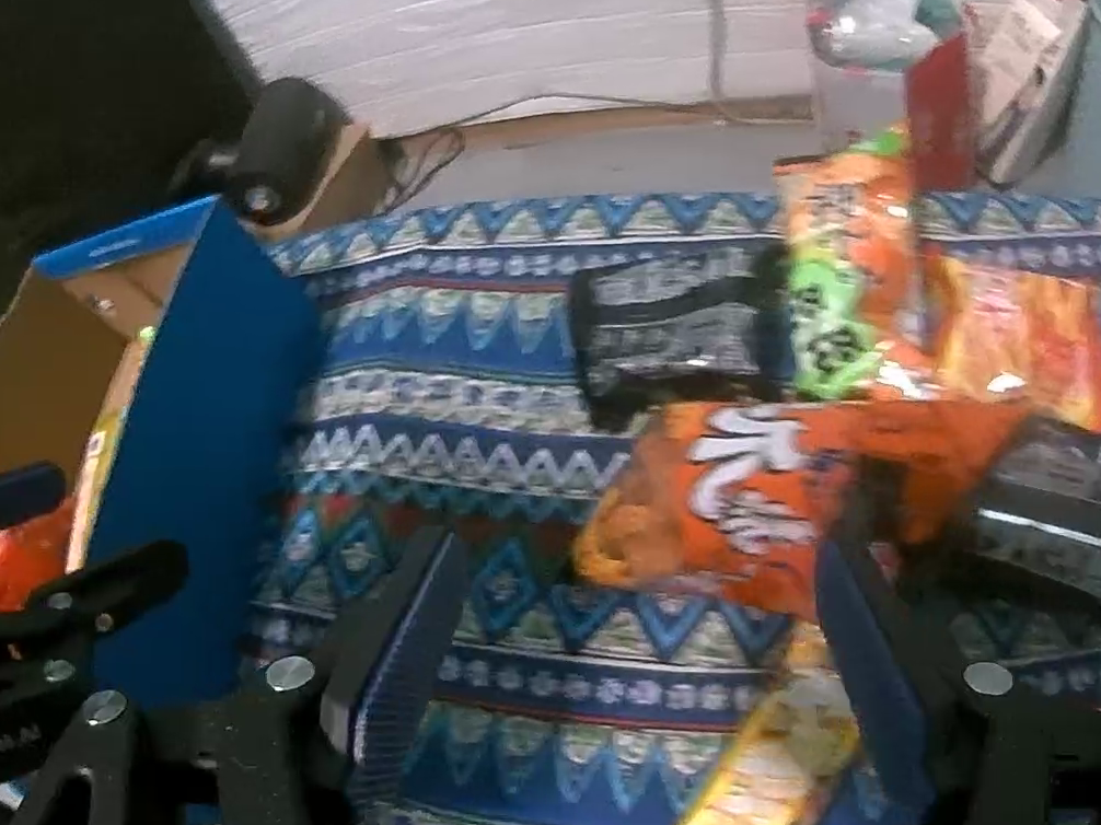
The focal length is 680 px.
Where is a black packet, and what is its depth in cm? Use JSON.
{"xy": [680, 325], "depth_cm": 28.8}
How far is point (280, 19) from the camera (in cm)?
80.8
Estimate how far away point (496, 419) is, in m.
0.32
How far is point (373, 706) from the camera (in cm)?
7.3
